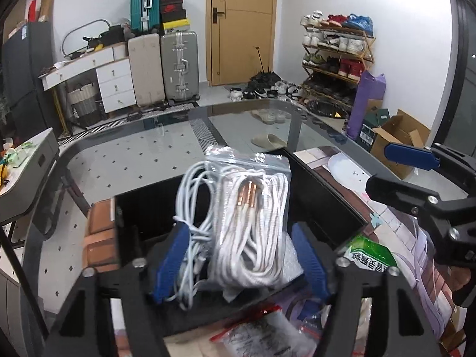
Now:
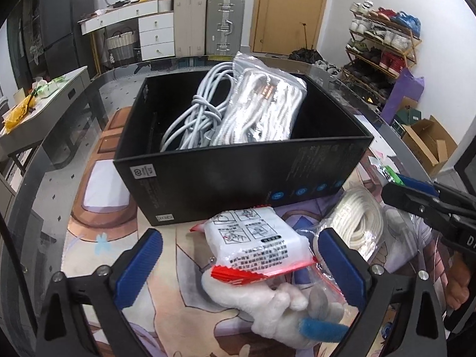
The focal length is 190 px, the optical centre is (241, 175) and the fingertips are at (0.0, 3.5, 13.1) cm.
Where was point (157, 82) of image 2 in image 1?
[129, 200]
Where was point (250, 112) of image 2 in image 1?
[240, 231]
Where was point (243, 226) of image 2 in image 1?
[257, 341]
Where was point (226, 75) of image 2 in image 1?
[203, 180]
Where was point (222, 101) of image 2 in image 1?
[205, 215]
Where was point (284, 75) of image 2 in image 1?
[264, 161]
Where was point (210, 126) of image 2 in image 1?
[201, 249]
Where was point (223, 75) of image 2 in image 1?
[199, 180]
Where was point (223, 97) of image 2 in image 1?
[205, 206]
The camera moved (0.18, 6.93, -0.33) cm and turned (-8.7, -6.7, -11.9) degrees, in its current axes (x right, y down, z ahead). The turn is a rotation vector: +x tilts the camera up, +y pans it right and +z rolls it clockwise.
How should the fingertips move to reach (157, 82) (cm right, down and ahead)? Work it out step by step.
In image 1: (129, 200)
Lens distortion: too large to triangulate
Depth by eye ~ 15.4 cm
Right of the camera ~ -8.1 cm
Down from the camera ~ -8.9 cm
Offset = (right, down, depth) - fingertips = (-8.1, -8.9, 15.4) - (0.0, 3.5, 13.1) = (-8.1, -12.4, 2.3) cm
Between the fingers? no
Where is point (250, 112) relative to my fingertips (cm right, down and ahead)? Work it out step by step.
In image 1: (240, 231)
Lens distortion: small
With the camera's turn undone = (240, 231) rotated by (8.7, 6.7, 11.9) degrees = (254, 202)
Shift in y = 202 - 112 = 90 px
Pixels from centre = 202 - 175 = 27 px
Depth = (focal length * move down - pixels from centre * move ahead) / shift = (190 * 6.93 - 27 * (-0.33)) / 90 = (1316.7 - (-8.91)) / 90 = 1325.61 / 90 = 14.7 cm
Right of the camera ~ 0.7 cm
Down from the camera ~ -5.1 cm
Offset = (right, down, depth) - fingertips = (0.7, -5.1, 14.7) - (0.0, 3.5, 13.1) = (0.7, -8.6, 1.6) cm
Between the fingers? no
